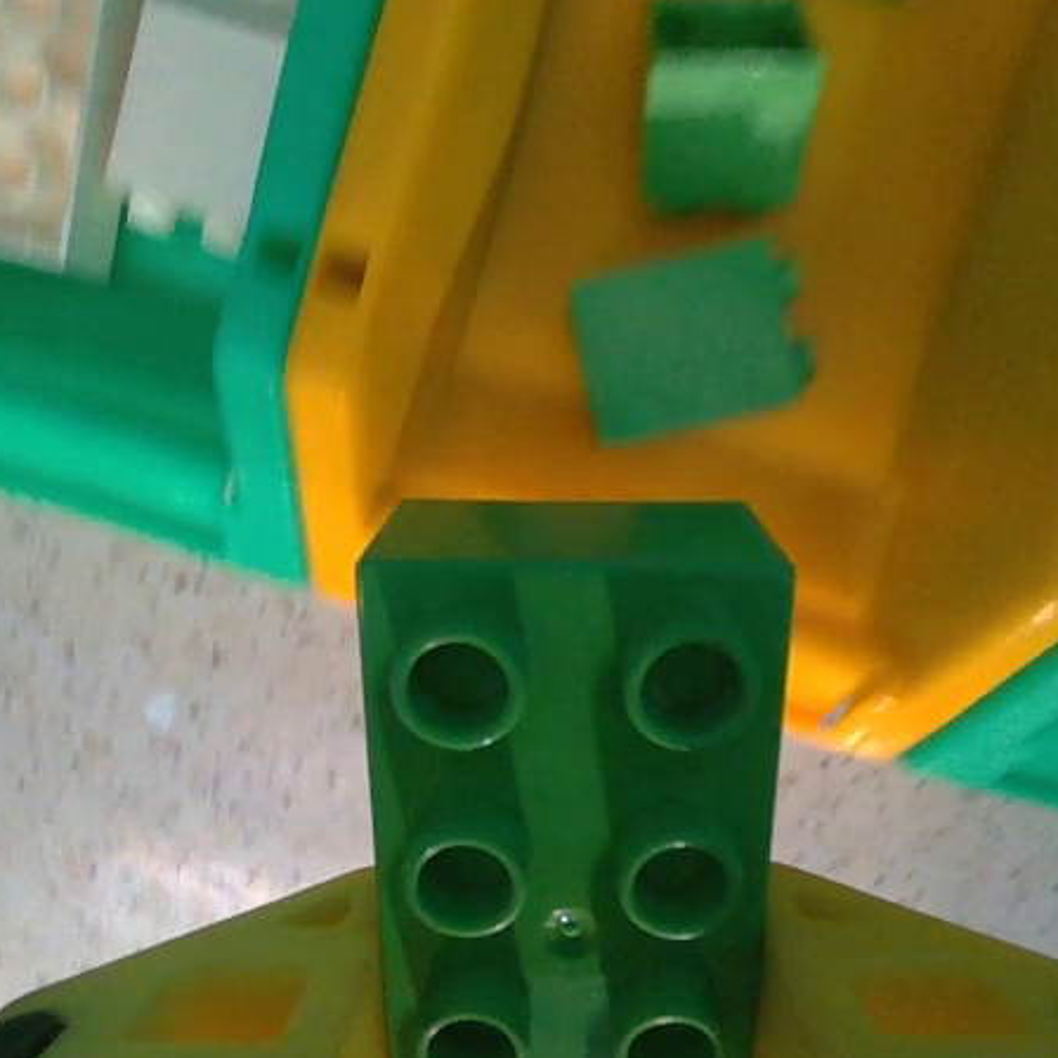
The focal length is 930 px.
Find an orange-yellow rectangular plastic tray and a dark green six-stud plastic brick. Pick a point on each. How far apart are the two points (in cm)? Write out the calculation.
Orange-yellow rectangular plastic tray: at (955, 421), depth ≈ 18.2 cm
Dark green six-stud plastic brick: at (565, 728), depth ≈ 6.9 cm
Offset in the image plane ≈ 8.8 cm
Depth offset = 18.2 - 6.9 = 11.3 cm
Distance = sqrt(offset in the image plane^2 + depth offset^2) = sqrt(8.8^2 + 11.3^2) = 14.3 cm
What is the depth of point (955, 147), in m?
0.195
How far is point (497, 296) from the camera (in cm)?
19.9
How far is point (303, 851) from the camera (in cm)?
22.1
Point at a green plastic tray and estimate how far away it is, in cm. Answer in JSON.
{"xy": [57, 386], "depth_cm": 18.5}
